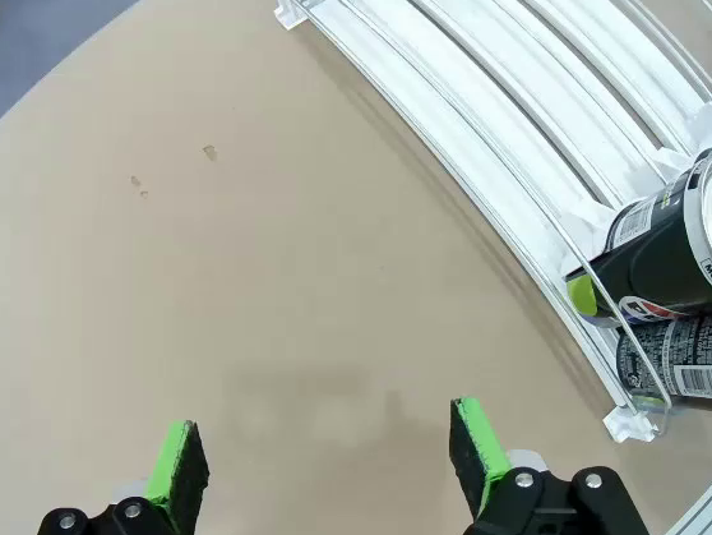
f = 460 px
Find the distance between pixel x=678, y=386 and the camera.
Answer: 17.7 centimetres.
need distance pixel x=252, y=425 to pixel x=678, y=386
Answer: 23.5 centimetres.
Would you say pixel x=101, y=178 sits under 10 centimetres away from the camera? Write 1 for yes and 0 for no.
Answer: 0
